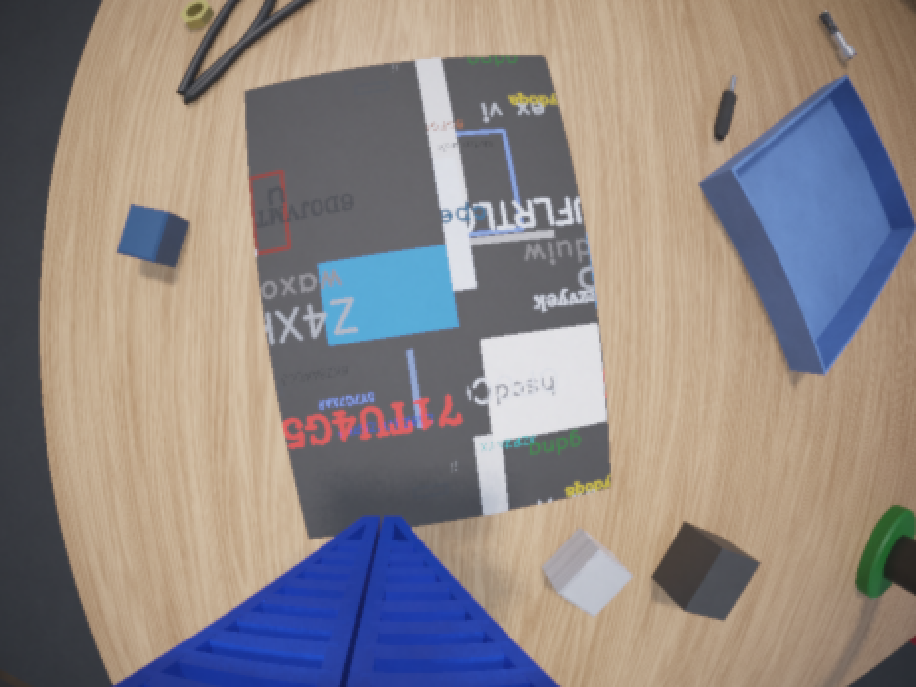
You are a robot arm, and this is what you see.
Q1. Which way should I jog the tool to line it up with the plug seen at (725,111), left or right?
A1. Right

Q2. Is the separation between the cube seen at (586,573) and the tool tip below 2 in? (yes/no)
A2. No

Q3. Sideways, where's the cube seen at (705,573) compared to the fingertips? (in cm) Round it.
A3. 15 cm right

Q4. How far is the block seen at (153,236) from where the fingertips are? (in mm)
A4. Roughly 156 mm

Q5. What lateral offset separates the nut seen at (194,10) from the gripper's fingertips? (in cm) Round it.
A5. 12 cm left

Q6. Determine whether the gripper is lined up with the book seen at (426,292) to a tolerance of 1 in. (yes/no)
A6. No

